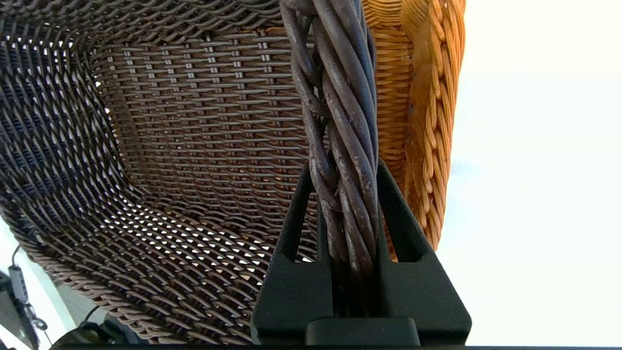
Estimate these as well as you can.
Order the spot at pixel (476, 284) and the spot at pixel (576, 247) by distance to the camera: which is closest? Tell me briefly. -> The spot at pixel (576, 247) is in front.
Quick one: the spot at pixel (587, 64) nearer the lens than the spot at pixel (497, 155)? Answer yes or no. -> yes
What is the depth value of the spot at pixel (568, 198)? I need it in mm. Tell me briefly. -> That's 250 mm.
What's the depth of the spot at pixel (535, 148) in this frame? I need it in mm. Tell me briefly. -> 251 mm from the camera.
